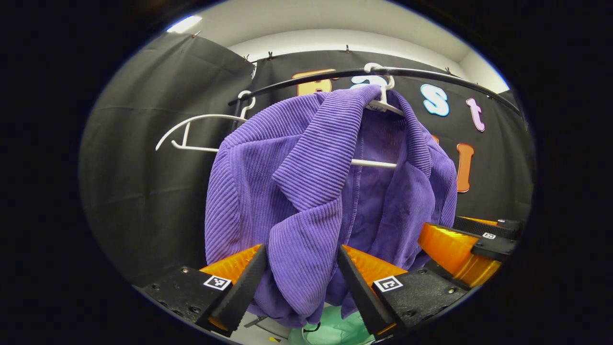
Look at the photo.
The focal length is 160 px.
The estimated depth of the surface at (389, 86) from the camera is 0.172 metres.
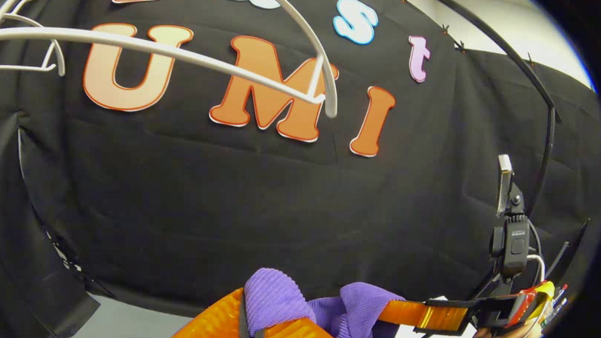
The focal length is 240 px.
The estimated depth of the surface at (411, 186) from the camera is 0.981 metres.
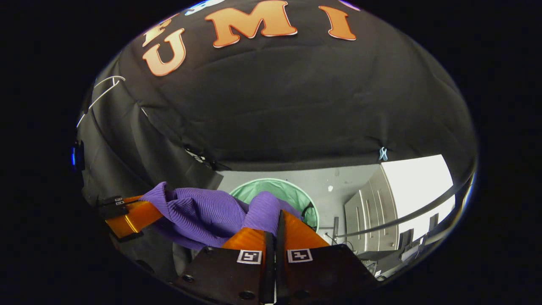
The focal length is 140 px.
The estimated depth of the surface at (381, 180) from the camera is 0.404 metres.
